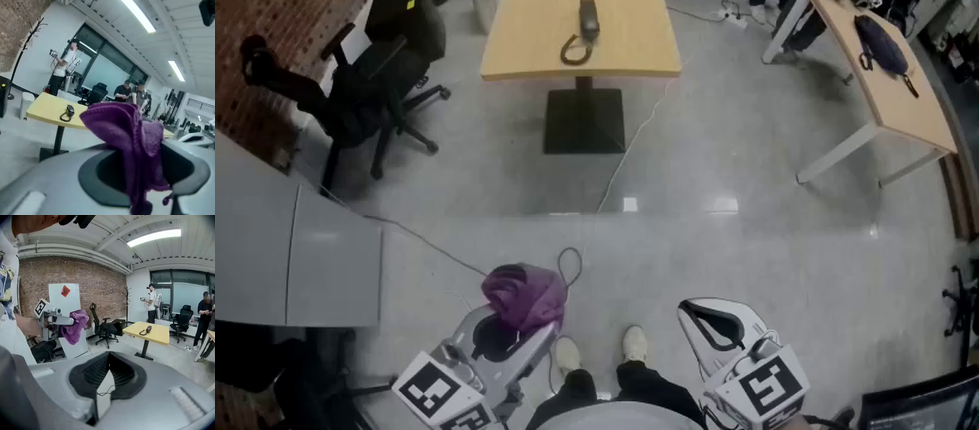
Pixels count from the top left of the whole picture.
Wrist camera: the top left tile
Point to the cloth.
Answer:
[131, 150]

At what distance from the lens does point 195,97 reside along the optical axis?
3.041 meters

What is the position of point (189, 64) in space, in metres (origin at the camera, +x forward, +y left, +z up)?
(1.499, -2.045, 1.132)

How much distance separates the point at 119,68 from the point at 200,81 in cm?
294.9

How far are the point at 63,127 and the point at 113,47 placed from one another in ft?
9.580

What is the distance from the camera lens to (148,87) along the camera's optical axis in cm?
343.2

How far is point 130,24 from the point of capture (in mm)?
1623

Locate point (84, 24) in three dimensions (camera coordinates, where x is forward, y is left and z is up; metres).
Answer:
(2.092, 0.875, 2.336)

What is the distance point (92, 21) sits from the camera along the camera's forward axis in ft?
6.220

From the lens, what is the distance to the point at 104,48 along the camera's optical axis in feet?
8.723

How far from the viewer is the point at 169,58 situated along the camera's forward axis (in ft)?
6.457

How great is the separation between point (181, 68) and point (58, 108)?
119.81 inches

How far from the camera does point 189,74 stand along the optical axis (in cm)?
179.2

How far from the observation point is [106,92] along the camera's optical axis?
99.41 inches

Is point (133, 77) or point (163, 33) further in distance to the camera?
point (133, 77)

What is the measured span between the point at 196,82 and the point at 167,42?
6.432 ft

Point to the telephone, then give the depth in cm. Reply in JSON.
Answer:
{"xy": [68, 109], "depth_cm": 74.1}

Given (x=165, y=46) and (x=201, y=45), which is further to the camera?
(x=165, y=46)

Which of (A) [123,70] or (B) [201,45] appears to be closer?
(B) [201,45]
